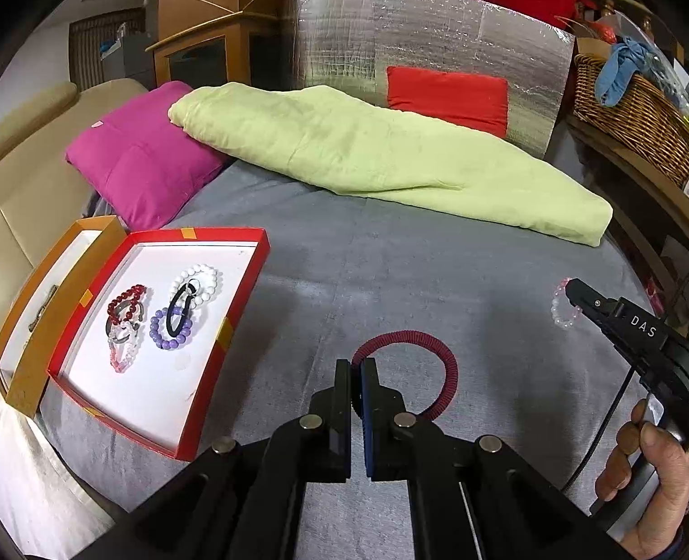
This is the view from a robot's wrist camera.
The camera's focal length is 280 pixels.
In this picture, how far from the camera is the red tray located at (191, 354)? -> The red tray located at (191, 354) has a depth from the camera of 23.7 centimetres.
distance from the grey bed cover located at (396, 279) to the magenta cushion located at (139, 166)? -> The grey bed cover located at (396, 279) and the magenta cushion located at (139, 166) are 48.9 centimetres apart.
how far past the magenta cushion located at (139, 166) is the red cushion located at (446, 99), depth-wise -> Taking the magenta cushion located at (139, 166) as the reference, the red cushion located at (446, 99) is farther away by 32.8 centimetres.
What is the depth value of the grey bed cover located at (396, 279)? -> The picture puts the grey bed cover located at (396, 279) at a depth of 32.0 centimetres.
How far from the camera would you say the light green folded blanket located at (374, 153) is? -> The camera is separated from the light green folded blanket located at (374, 153) by 43.3 centimetres.
